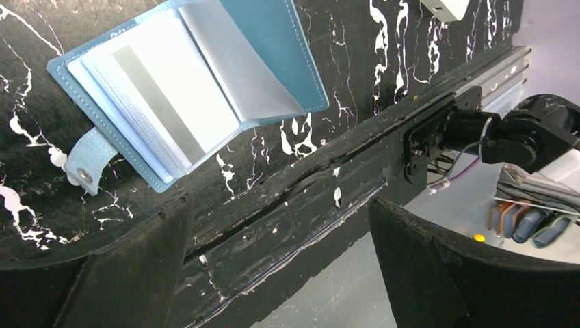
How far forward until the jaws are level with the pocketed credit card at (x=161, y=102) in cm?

about 7.1cm

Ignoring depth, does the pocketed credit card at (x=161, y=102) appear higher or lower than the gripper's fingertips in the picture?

higher

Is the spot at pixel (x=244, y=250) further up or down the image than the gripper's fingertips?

down

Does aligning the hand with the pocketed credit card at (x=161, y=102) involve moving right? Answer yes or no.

no

